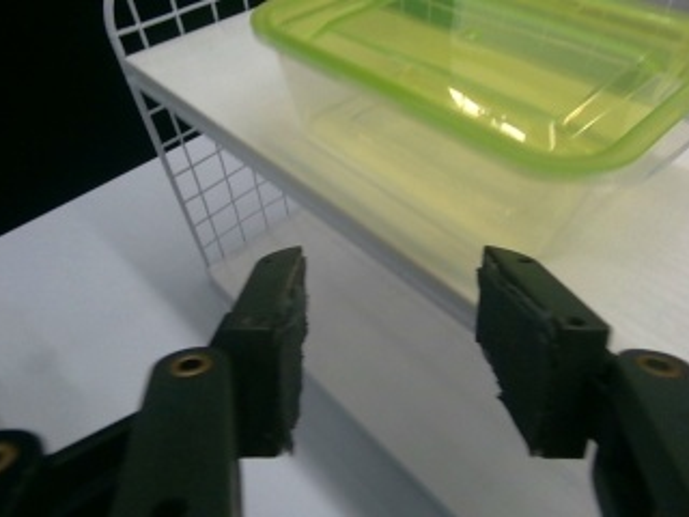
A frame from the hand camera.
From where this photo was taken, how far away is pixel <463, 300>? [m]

I'd say 0.149 m.

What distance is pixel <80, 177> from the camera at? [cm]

The camera is 115.1 cm from pixel <80, 177>.

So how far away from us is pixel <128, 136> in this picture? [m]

About 1.171 m from the camera.

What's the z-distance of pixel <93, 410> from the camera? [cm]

I'd say 34.7 cm.

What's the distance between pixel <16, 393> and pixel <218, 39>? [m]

approx 0.302 m

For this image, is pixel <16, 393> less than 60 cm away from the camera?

Yes

